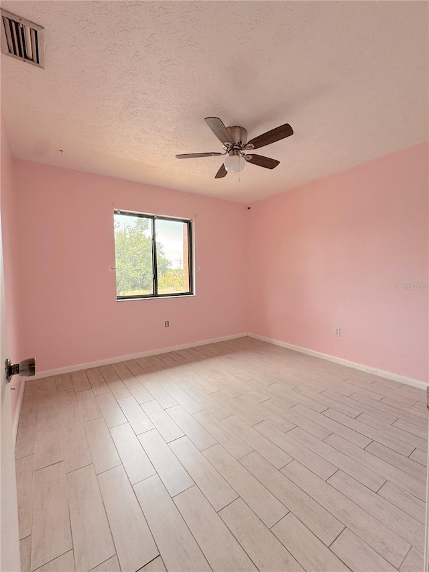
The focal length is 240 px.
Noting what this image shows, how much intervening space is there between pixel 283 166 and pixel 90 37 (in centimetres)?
231

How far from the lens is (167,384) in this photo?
2.80m

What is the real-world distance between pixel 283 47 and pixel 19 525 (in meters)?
3.02

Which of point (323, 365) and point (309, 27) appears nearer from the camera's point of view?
point (309, 27)

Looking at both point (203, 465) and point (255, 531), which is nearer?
point (255, 531)

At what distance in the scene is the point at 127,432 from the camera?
77.5 inches

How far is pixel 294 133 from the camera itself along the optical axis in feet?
7.60

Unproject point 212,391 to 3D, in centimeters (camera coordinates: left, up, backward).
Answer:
(2, -115, -264)

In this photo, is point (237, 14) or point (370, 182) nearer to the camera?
point (237, 14)

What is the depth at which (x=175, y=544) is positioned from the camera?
117 centimetres

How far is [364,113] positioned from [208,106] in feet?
4.31

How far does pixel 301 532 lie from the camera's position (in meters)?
1.21

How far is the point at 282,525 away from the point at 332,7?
104 inches

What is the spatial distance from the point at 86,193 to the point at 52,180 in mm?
388

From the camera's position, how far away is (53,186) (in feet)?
9.89

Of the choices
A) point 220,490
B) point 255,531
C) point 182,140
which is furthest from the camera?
point 182,140

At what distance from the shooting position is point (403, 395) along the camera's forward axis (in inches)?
98.7

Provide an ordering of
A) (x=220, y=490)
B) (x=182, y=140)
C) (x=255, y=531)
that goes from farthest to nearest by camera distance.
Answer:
1. (x=182, y=140)
2. (x=220, y=490)
3. (x=255, y=531)

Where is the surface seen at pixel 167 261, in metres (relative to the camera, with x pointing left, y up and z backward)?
(0.78, 0.41, -4.01)

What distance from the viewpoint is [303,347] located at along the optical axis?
12.8 feet

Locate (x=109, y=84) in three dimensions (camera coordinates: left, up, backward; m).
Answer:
(0.74, 1.42, -1.71)

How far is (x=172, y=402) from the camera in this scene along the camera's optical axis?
7.95 feet

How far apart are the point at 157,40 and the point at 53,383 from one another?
3.34 metres
